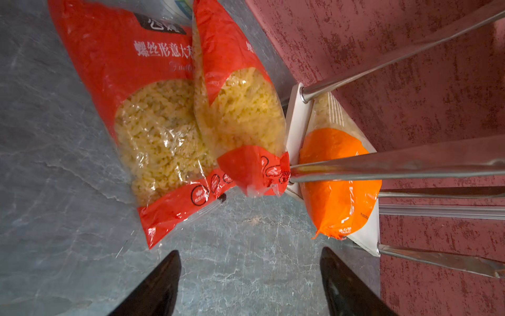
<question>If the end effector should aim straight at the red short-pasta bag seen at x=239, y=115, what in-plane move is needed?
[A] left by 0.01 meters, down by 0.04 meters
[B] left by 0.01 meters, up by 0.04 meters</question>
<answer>B</answer>
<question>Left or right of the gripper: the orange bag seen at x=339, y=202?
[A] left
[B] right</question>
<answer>B</answer>
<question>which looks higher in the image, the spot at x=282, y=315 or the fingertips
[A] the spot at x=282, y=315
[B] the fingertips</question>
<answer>B</answer>
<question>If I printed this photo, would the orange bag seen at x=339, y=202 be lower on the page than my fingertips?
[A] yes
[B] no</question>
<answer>B</answer>
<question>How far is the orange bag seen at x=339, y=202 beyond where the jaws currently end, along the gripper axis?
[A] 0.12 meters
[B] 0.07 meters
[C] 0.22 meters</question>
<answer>A</answer>
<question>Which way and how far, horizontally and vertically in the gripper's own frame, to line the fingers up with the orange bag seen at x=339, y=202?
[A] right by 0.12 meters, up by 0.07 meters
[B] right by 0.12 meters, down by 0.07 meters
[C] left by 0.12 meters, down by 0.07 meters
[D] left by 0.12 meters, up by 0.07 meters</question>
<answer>B</answer>
